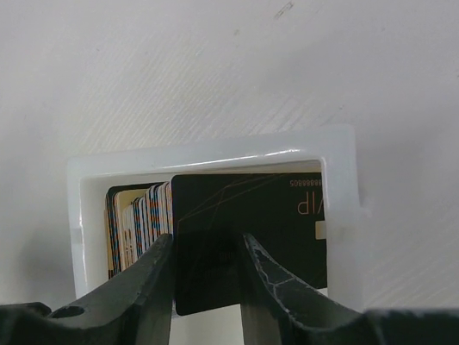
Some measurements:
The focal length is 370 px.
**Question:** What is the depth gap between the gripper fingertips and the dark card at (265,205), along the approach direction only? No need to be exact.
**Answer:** 1 cm.

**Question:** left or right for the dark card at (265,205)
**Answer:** Right.

